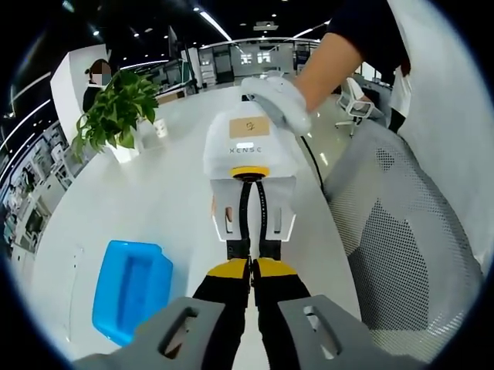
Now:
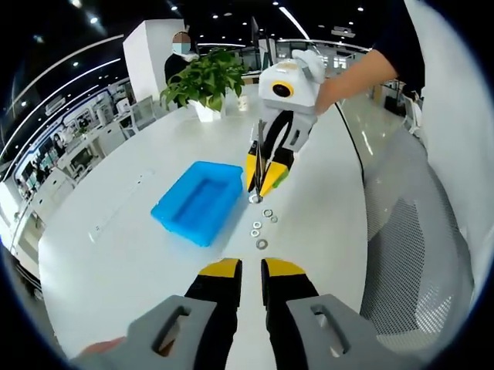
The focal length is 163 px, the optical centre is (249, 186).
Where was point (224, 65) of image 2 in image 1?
[129, 90]
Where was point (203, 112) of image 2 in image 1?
[118, 152]
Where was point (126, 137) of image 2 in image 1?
[65, 189]
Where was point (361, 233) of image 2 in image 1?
[344, 279]
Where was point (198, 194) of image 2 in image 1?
[129, 280]
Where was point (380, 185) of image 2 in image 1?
[353, 202]
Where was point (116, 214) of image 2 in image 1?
[71, 309]
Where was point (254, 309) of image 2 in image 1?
out of view
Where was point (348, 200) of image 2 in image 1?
[316, 238]
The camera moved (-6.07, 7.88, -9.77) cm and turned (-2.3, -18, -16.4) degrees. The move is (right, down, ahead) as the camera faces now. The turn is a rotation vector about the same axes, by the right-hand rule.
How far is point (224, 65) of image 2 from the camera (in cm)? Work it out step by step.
In image 1: (129, 90)
Lens distortion: too large to triangulate
Depth ≈ 53.8 cm
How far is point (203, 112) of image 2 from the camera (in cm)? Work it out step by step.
In image 1: (118, 152)
Lens distortion: too large to triangulate
Depth ≈ 68.4 cm
